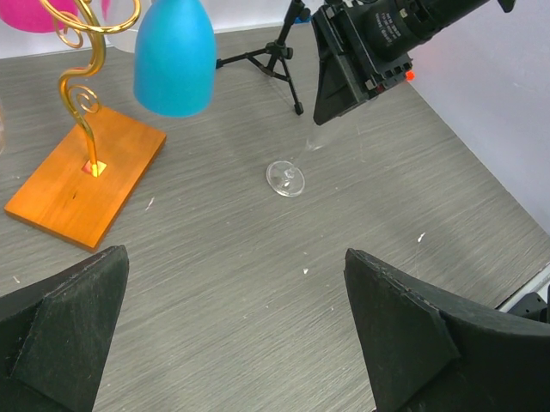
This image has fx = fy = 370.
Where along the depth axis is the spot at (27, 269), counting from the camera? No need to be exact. about 41 centimetres
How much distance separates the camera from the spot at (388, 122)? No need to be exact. about 79 centimetres
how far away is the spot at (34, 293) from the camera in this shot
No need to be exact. about 9 centimetres
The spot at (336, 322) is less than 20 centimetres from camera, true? nope
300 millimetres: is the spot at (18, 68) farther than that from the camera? yep
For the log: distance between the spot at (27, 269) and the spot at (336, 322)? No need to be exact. about 40 centimetres
